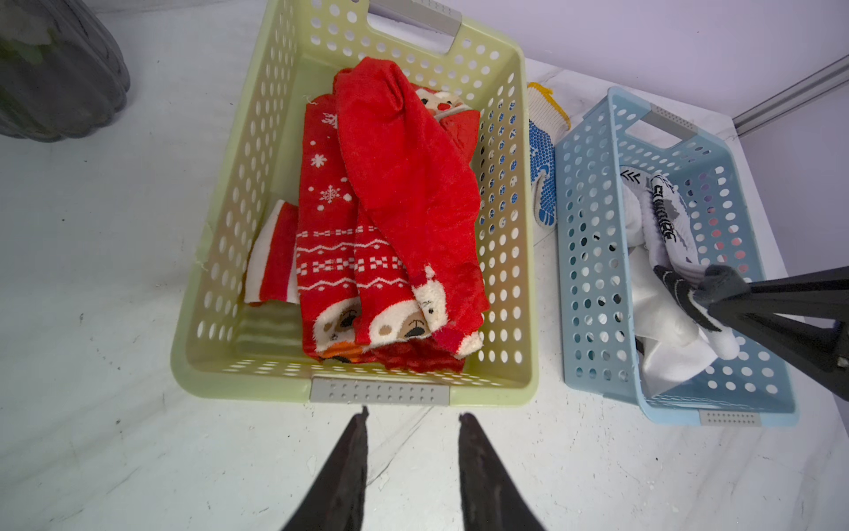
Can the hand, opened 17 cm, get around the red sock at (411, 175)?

yes

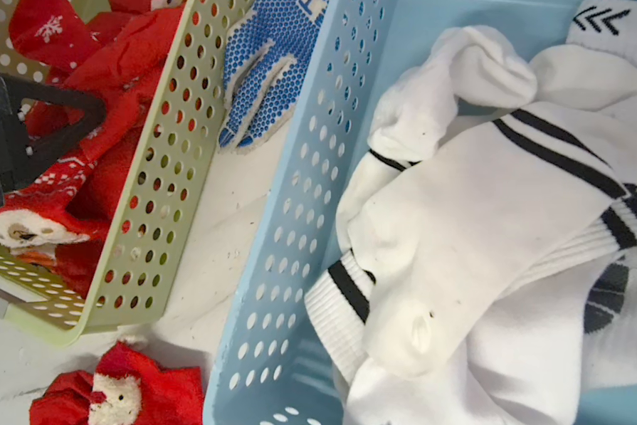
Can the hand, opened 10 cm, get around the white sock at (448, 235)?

yes

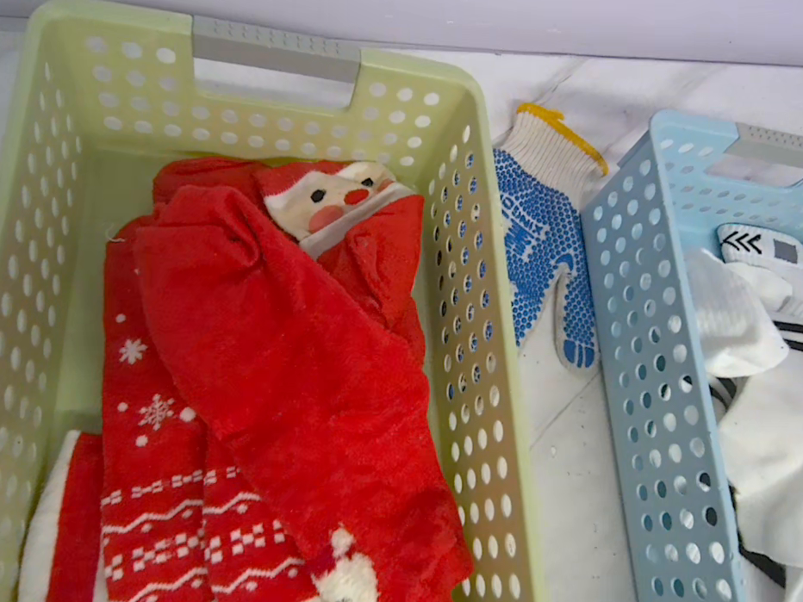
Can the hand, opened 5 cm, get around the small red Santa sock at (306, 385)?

no

